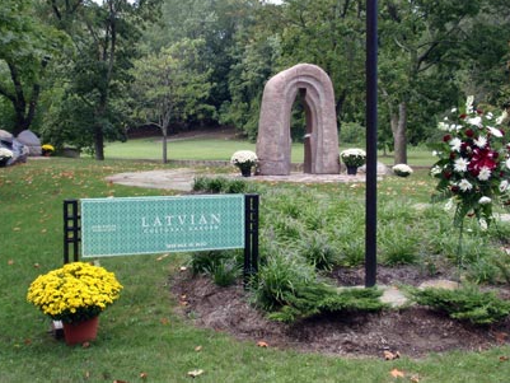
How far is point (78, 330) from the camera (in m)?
4.258
